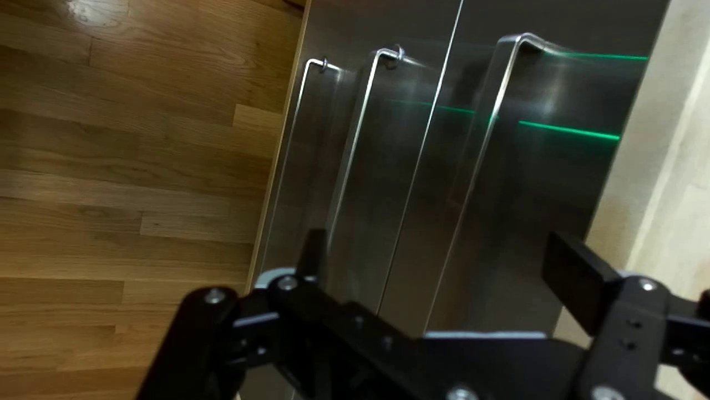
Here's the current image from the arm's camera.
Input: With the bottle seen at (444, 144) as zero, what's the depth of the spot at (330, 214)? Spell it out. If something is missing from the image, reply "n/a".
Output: n/a
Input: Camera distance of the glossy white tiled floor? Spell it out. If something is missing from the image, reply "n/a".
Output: n/a
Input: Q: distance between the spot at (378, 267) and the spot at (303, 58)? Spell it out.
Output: Four hundred forty-six millimetres.
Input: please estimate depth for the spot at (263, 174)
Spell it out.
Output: One thousand seven millimetres.
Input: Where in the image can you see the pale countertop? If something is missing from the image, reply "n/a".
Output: (665, 139)
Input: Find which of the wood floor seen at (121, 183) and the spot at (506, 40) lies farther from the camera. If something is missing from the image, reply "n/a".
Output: The wood floor seen at (121, 183).
